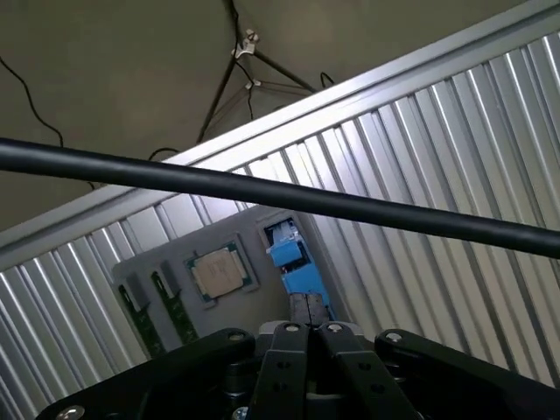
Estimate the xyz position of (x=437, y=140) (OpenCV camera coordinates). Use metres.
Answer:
(0.161, -0.075, 0.348)

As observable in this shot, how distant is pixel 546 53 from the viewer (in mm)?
343

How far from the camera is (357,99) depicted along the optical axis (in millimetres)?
344

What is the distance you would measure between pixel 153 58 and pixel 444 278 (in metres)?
1.137

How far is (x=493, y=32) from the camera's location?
340 millimetres

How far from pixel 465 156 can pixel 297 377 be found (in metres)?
0.340

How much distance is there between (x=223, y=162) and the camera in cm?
34.8

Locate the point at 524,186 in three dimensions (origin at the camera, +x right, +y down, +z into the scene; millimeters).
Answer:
(254, -28, 354)

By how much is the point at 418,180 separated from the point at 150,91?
1.045 m

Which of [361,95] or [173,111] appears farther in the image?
[173,111]

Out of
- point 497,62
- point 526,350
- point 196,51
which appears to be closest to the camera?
point 497,62

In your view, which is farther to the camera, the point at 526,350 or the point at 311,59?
the point at 311,59

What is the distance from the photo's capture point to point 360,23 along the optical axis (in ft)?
3.754

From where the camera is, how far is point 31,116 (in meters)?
1.150

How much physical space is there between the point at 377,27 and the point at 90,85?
981 mm

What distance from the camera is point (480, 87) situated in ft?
1.130

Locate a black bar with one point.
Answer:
[350, 207]

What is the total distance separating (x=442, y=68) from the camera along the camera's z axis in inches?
13.45
